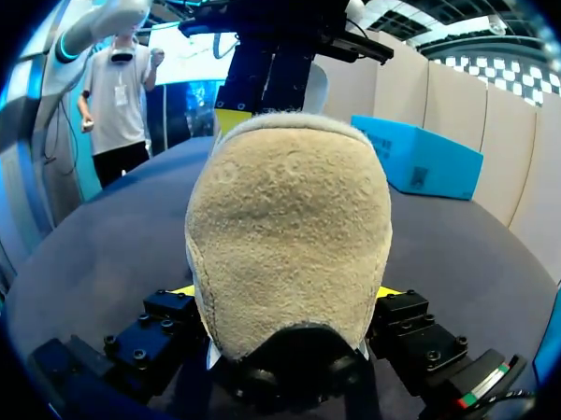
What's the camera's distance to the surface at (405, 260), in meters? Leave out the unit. 0.176
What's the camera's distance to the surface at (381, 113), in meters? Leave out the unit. 1.519
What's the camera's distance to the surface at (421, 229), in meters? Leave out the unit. 0.232
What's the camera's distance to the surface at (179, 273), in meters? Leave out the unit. 0.151
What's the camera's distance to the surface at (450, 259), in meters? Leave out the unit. 0.171
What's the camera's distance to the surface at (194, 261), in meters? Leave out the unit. 0.062
